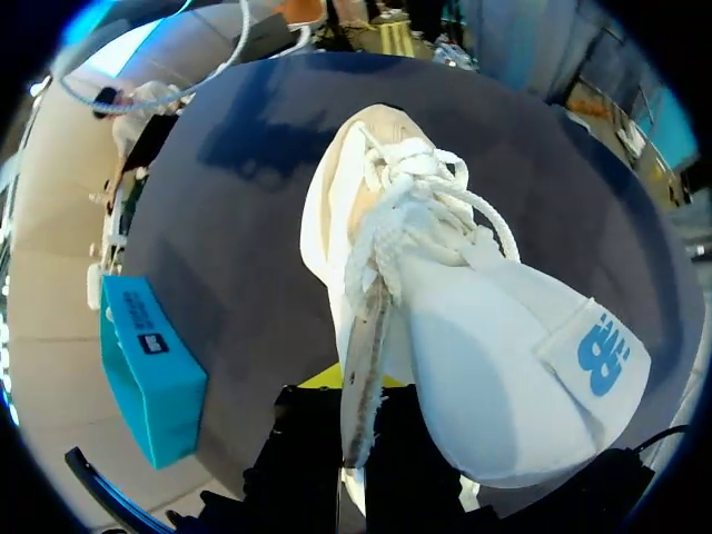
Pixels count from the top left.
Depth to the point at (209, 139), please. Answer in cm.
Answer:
39.4 cm
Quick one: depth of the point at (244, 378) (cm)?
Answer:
30.4 cm
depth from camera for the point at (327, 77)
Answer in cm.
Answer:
30.4 cm
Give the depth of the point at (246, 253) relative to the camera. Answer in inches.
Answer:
12.4 in
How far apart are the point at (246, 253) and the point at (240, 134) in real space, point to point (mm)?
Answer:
247 mm
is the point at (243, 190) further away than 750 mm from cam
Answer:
No
